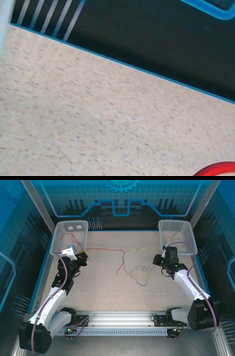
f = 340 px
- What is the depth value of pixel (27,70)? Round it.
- 48 cm
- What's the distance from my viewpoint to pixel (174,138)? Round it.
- 52 cm
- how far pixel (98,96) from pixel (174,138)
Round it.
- 13 cm
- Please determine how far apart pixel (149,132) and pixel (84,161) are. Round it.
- 13 cm
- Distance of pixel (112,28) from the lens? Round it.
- 58 cm
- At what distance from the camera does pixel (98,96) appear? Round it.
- 51 cm
